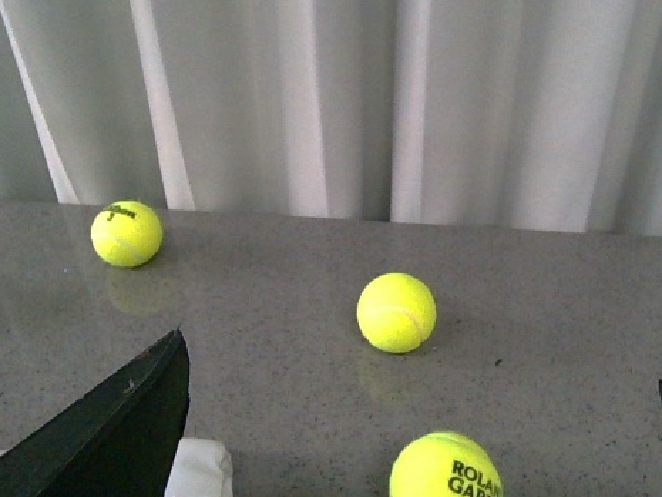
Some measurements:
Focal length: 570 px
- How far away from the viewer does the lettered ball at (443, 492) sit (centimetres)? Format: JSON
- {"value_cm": 32.1}
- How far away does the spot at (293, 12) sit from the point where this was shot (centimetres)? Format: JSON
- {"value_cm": 56.8}
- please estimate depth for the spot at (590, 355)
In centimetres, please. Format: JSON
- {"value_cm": 49.0}
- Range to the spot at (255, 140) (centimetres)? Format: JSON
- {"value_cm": 69.4}
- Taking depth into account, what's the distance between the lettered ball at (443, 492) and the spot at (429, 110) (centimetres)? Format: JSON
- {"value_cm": 39.9}
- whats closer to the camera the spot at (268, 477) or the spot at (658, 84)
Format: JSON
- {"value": "spot at (268, 477)"}
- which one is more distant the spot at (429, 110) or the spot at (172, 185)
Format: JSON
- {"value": "spot at (172, 185)"}
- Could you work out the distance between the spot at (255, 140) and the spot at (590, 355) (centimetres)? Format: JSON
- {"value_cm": 44.2}
